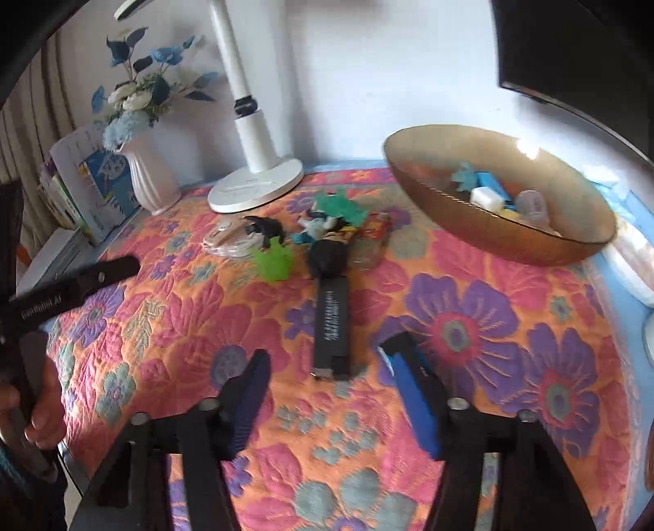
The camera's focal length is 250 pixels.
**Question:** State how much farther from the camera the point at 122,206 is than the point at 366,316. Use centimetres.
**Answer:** Approximately 27.2 centimeters.

